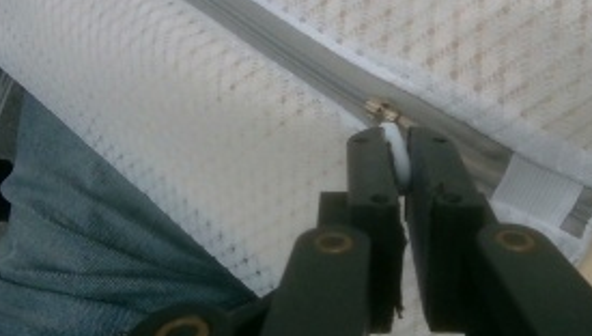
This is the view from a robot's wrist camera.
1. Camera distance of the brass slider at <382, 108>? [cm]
around 16.2 cm
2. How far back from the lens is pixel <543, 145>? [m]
around 0.137 m
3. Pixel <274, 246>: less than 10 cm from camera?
no
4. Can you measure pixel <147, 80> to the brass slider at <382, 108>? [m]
around 0.101 m
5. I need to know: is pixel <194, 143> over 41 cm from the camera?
no
